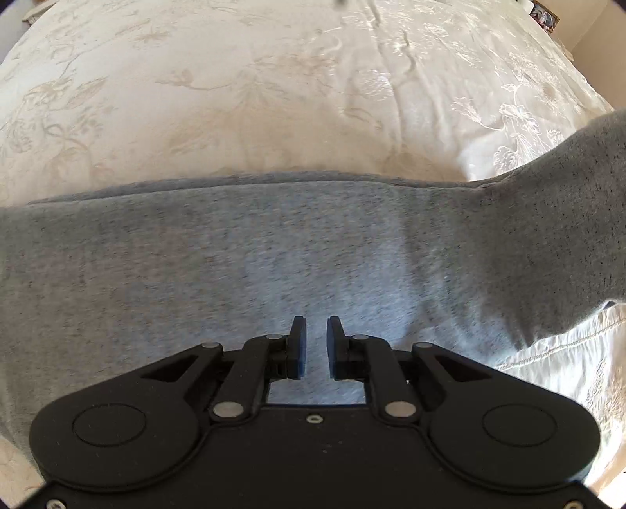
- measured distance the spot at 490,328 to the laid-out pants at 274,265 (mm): 183
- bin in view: no
